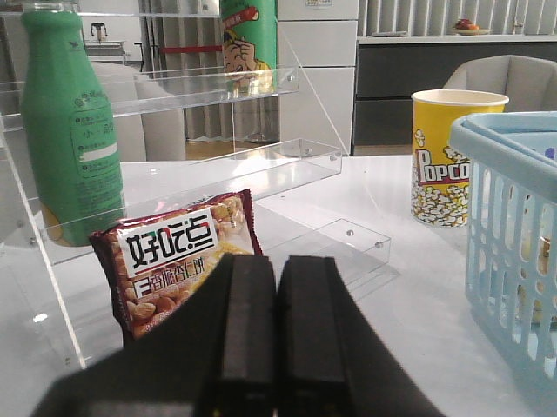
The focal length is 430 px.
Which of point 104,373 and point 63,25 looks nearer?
point 104,373

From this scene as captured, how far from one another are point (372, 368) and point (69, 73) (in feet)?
1.045

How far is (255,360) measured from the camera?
77mm

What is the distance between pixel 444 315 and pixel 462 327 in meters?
0.020

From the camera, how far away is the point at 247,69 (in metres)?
0.505

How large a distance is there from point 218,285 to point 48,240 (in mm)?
300

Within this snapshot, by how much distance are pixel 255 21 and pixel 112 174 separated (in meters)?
0.248

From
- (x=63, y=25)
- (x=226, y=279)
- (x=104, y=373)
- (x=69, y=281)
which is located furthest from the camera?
(x=69, y=281)

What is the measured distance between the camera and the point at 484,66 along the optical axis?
1.615 m

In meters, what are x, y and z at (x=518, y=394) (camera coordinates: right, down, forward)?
(0.183, 0.158, 0.329)

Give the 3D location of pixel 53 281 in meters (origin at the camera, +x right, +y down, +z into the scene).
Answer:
(-0.160, 0.066, 0.304)

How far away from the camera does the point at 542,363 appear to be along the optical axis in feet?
1.019

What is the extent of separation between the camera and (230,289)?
98mm

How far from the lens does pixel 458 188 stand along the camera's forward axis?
1.879ft

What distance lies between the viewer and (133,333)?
324 millimetres

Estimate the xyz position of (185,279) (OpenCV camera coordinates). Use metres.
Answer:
(-0.076, 0.073, 0.347)

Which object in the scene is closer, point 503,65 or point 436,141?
point 436,141

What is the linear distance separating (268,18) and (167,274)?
317mm

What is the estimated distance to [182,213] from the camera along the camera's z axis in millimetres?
353

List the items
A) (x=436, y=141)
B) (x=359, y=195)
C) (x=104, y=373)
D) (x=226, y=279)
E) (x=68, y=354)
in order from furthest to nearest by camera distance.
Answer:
(x=359, y=195) > (x=436, y=141) > (x=68, y=354) > (x=226, y=279) > (x=104, y=373)

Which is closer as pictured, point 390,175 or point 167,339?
point 167,339

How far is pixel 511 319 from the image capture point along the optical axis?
0.345 meters

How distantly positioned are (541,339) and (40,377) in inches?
15.38
